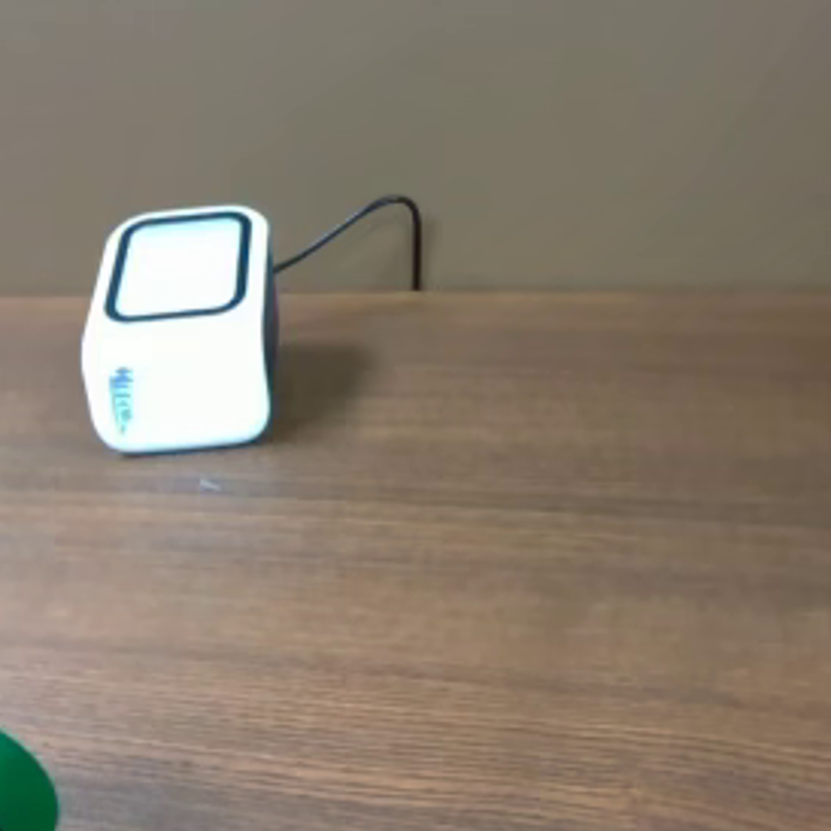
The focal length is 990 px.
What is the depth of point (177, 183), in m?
0.648
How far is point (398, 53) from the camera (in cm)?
58.2
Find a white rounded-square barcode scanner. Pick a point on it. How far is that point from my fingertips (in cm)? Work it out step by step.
Where the fingertips would meet: at (431, 692), depth ≈ 9.5 cm
White rounded-square barcode scanner: at (177, 350), depth ≈ 47.5 cm
Forward = object depth − fingertip depth = 47.5 − 9.5 = 38.0 cm
Right of the fingertips ≈ -12.3 cm
Down from the fingertips ≈ -2.5 cm
Distance = √(forward² + right² + down²) = √(38.0² + (-12.3)² + (-2.5)²) = 40.0 cm
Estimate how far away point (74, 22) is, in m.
0.609
